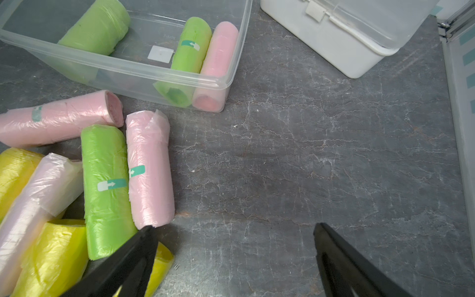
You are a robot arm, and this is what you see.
Q1. If you push the pink roll at pixel (50, 123) toward the centre of the photo, on which side of it are you, right or left?
A1. left

Q2. If a marble started at the storage box at pixel (159, 32) and rolled straight toward the left edge of the photo, would it cross the photo's centre line?
A2. no

